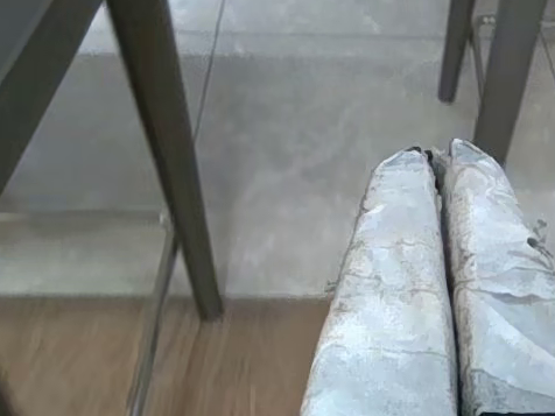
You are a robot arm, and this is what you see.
For point (23,77) versus point (57,225), closer to the camera is point (23,77).
The distance from the camera to point (487,125) comes out to 751 millimetres.
The scene depth at point (204,254) is 868 millimetres.
When point (404,89) and point (84,380) are compared by distance to the camera, the closer is point (84,380).
The range from the camera to point (35,224) is 1073 millimetres.
